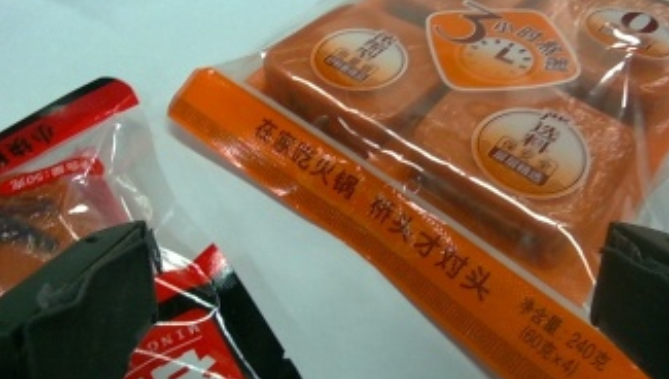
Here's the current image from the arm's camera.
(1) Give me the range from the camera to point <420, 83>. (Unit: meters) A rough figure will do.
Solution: Looks like 0.16 m.
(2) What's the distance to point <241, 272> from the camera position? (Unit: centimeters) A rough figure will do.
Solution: That's 15 cm.
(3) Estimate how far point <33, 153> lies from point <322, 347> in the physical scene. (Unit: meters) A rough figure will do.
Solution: Around 0.13 m, point to point.
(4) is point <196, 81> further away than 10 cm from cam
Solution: Yes.
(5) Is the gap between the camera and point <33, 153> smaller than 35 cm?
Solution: Yes.
